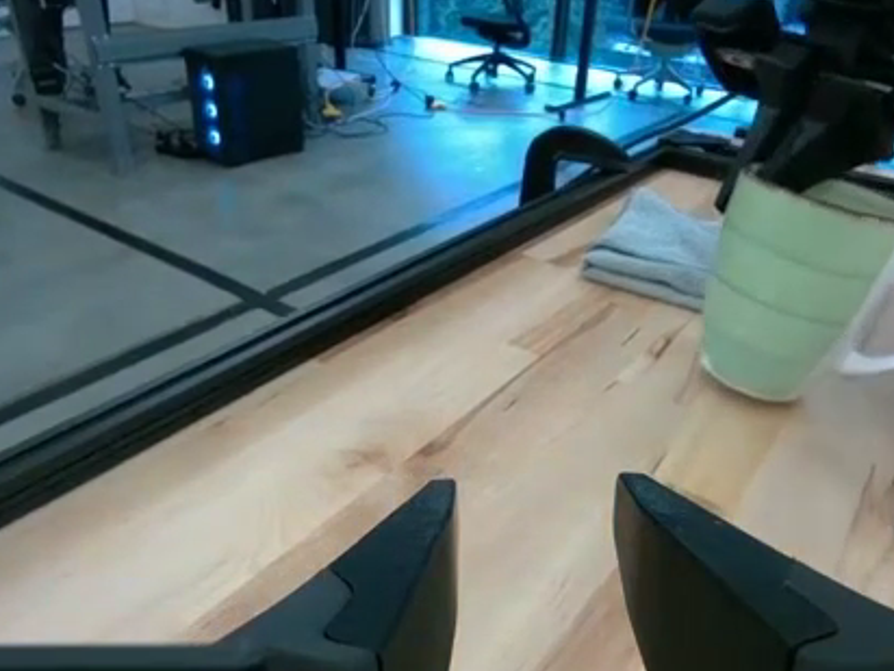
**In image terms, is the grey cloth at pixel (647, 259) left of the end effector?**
No.

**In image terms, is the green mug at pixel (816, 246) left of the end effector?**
No.

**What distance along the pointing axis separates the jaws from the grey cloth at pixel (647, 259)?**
390 millimeters.

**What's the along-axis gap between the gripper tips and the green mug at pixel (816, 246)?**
214 millimeters.

